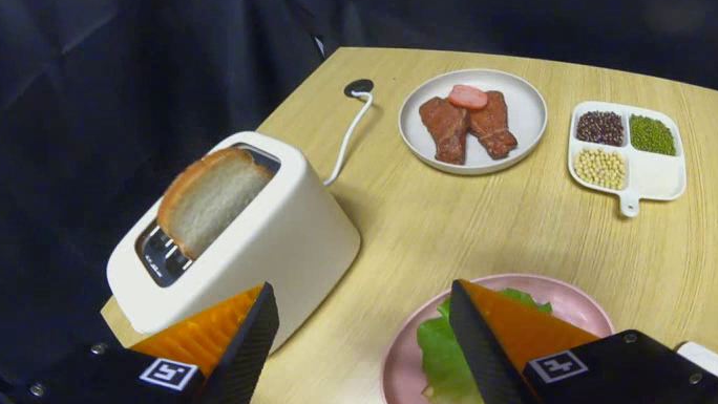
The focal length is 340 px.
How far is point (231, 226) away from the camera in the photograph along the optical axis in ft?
0.785

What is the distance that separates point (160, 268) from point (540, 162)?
42.7cm

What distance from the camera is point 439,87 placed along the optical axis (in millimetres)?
501

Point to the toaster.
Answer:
(253, 235)

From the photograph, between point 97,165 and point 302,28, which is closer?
point 97,165

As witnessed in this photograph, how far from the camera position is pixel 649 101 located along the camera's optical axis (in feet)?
1.201

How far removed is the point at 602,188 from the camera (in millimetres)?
316

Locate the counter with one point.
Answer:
(521,230)

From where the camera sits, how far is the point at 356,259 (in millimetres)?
391

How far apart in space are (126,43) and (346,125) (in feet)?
2.132

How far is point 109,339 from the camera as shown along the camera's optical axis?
2.573ft

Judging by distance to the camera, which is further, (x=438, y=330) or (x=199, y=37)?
(x=199, y=37)

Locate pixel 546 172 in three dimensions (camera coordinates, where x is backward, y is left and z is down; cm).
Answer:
(-37.6, -22.8, -3.3)

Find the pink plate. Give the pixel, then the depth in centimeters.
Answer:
[405, 387], 26.6 centimeters

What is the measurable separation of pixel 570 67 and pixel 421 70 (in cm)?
27.8

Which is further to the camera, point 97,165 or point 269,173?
point 97,165

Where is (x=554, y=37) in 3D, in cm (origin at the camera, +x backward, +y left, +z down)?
(-53.1, -39.6, -35.9)

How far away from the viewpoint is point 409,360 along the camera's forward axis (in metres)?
0.283

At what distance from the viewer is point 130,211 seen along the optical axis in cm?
81.7

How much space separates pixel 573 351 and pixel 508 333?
2.7cm
